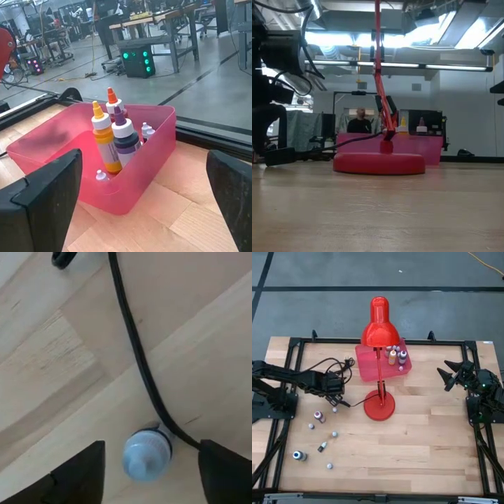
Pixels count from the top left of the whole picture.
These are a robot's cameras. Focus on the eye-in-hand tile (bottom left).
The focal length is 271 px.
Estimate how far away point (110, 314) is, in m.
0.129
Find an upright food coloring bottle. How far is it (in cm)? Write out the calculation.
Location: (146, 454)
Opposite edges: (141, 429), (153, 480)
Size in the image = √((153 − 141)² + (480 − 429)²) = 52 px
Real size ≈ 2.0 cm
Depth = focal length × real size ÷ size in the image = 271 × 2.0 ÷ 52 = 10.4 cm
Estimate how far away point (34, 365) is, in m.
0.139
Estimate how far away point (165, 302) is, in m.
0.123
